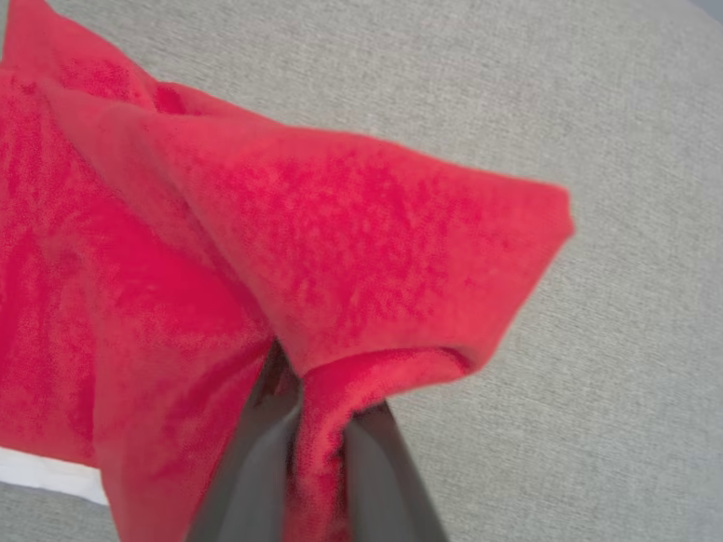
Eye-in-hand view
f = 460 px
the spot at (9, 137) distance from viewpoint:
6 in
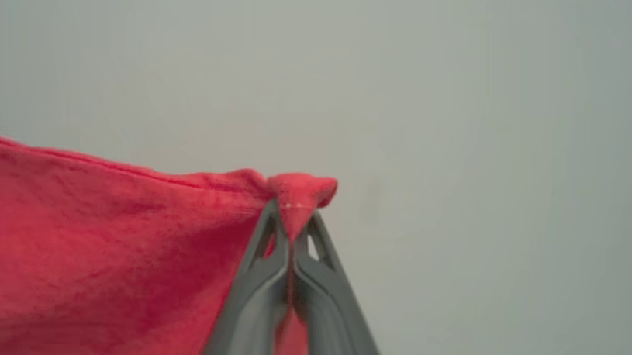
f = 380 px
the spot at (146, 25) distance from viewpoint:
14 in
